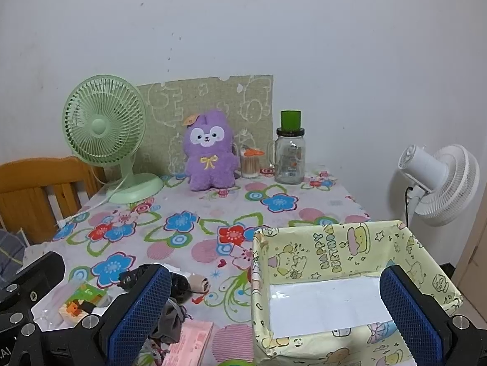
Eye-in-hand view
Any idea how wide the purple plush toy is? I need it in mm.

126 millimeters

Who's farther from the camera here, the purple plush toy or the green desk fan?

the purple plush toy

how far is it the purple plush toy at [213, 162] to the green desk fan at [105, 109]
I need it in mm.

302 millimeters

